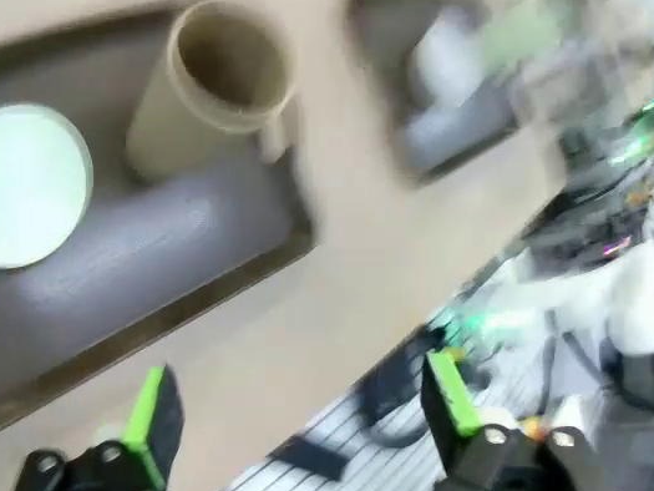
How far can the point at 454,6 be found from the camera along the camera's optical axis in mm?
787

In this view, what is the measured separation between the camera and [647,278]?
641 millimetres

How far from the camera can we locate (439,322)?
829 millimetres

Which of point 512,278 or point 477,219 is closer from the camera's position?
point 477,219

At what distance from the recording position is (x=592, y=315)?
0.726 metres

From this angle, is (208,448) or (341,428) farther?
(341,428)

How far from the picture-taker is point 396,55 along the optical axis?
64.2 cm

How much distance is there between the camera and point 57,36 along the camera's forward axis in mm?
345

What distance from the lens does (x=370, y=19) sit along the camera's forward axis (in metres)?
0.621

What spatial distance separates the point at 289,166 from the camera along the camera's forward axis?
1.609ft

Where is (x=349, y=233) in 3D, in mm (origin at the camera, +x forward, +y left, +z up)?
(537, -27, 14)

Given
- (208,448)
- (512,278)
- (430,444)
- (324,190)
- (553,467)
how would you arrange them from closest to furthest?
(553,467), (208,448), (324,190), (430,444), (512,278)

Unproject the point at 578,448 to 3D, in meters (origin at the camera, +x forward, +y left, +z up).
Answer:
(0.086, -0.058, -0.047)

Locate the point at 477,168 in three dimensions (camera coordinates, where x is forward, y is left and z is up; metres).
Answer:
(0.734, -0.257, 0.130)

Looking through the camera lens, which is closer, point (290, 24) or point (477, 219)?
point (290, 24)

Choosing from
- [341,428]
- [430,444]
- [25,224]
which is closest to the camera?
[25,224]

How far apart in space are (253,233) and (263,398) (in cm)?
16.7

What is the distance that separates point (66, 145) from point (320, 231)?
0.289 meters

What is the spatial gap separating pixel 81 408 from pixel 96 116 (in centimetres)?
26.0

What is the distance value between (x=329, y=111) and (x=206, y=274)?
0.261 metres

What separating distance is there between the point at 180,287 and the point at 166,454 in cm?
29.8

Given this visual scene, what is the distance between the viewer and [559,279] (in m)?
0.826

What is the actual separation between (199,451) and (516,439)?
0.362 metres
